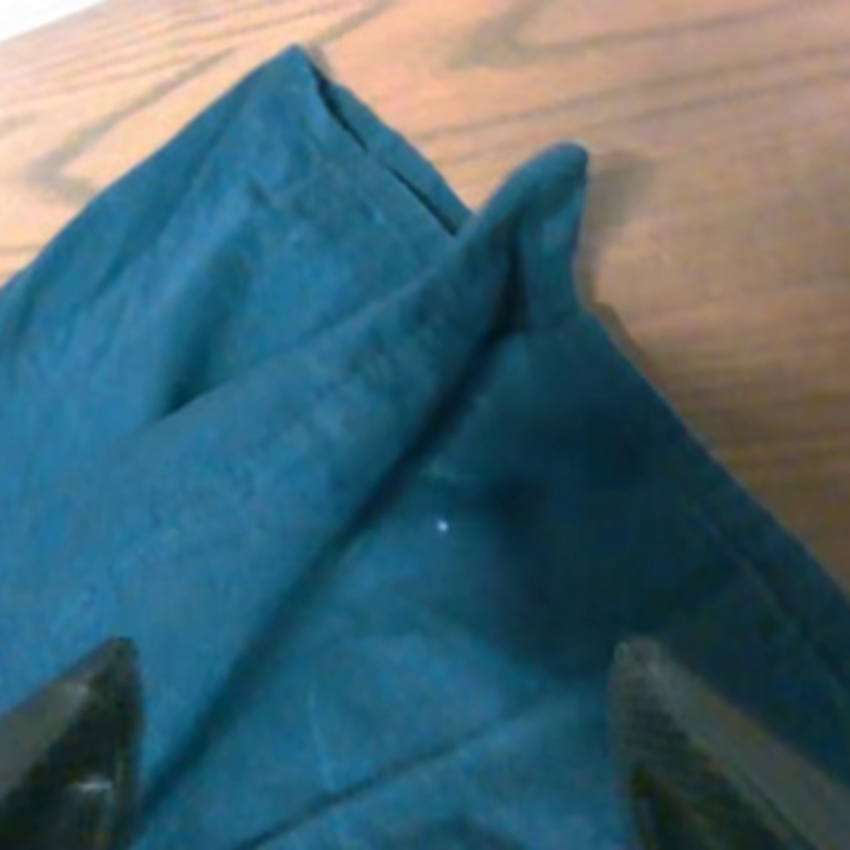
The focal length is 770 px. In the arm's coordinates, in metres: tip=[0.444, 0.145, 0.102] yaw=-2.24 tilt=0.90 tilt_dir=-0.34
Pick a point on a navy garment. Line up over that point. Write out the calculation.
Navy garment: pixel (282, 447)
Where the gripper would land: (534, 726)
Gap right in the picture ≈ -0.068 m
Gap up in the picture ≈ 0.078 m
Picture right, in the arm's axes = (cos(yaw), sin(yaw)) = (cos(-2.24), sin(-2.24)) = (-0.620, -0.784)
Picture up, in the arm's axes = (-sin(yaw), cos(yaw)) = (0.784, -0.620)
Move = gap right × picture right + gap up × picture up = -0.068 × (-0.620, -0.784) + 0.078 × (0.784, -0.620) = (0.103, 0.005) m
Goal = tip + move = (0.444, 0.145) + (0.103, 0.005) = (0.547, 0.150) m
Length of the move = √(0.103² + 0.005²) = 0.103 m
Already lined up (within 0.02 m)? 0.103 ≥ 0.02, so no
